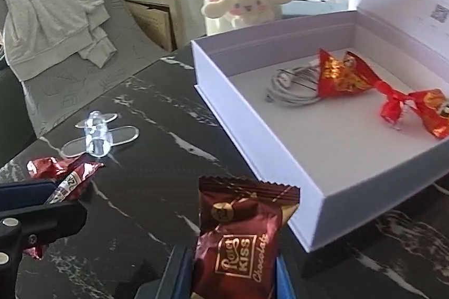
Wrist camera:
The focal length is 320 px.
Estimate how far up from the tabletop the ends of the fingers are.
3.0 inches

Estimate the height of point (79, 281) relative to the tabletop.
0.0 inches

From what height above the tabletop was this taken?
7.7 inches

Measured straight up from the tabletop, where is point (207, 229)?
3.4 inches

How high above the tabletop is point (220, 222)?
3.4 inches

